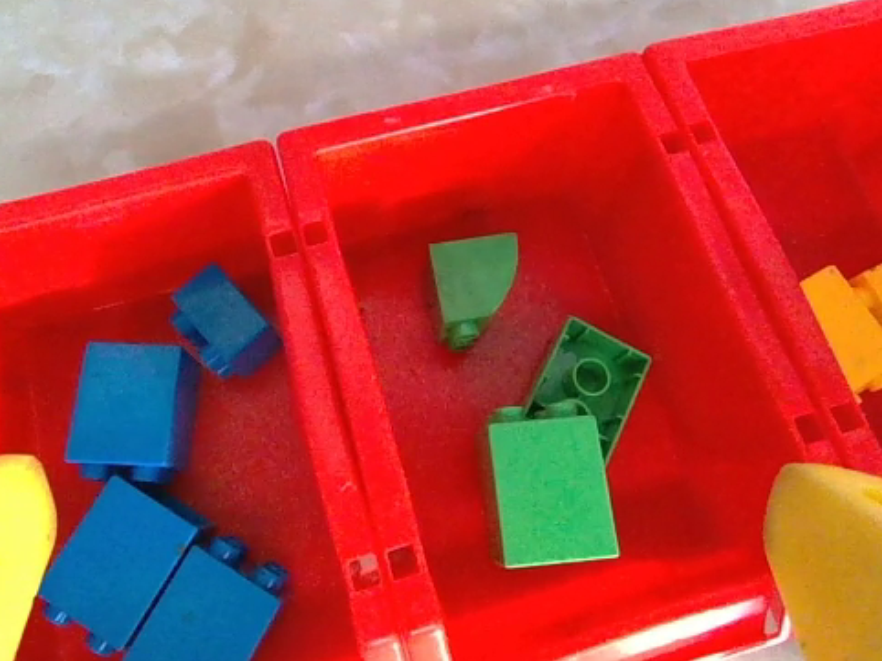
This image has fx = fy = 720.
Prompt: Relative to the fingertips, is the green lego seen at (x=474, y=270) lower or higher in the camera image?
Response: higher

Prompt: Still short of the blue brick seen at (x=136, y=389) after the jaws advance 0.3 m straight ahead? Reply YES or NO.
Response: NO

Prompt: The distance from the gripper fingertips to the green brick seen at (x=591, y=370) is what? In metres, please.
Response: approx. 0.175 m

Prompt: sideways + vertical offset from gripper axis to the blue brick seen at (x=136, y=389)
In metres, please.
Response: 0.088 m to the left; 0.075 m down

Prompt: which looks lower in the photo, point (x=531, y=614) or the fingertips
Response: point (x=531, y=614)

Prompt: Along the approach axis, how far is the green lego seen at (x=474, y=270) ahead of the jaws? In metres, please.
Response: approx. 0.150 m

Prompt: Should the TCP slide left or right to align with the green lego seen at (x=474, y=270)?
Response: right

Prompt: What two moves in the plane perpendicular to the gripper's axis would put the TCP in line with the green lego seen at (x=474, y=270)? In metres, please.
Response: 0.023 m to the right; 0.048 m down

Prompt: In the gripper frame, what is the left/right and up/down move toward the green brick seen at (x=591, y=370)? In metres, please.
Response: 0.065 m to the right; 0.083 m down

